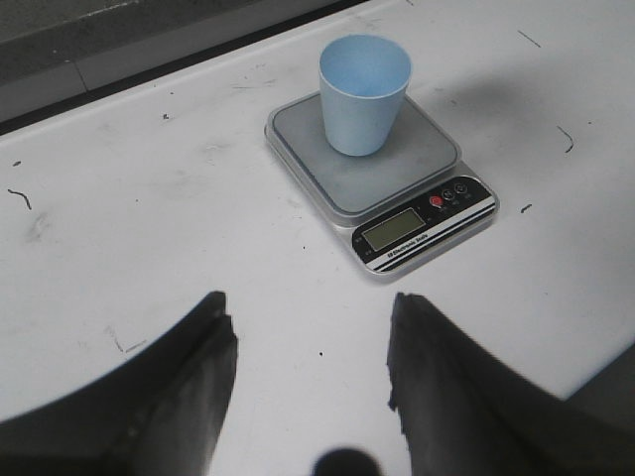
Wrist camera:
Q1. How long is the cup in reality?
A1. 10.0 centimeters

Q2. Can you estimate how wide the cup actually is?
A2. 6.6 centimeters

